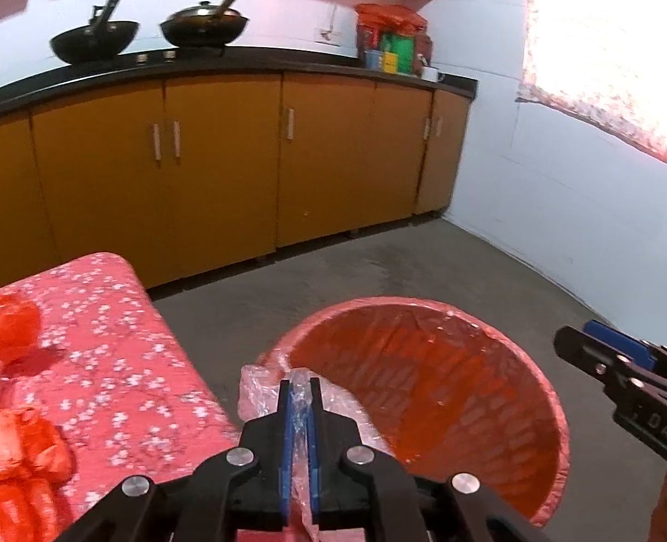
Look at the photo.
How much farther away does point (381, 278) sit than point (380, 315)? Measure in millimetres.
970 millimeters
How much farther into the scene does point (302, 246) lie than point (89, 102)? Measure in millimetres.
828 millimeters
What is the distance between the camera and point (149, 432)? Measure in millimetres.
189 millimeters
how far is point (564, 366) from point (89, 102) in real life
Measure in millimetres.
1710 millimeters
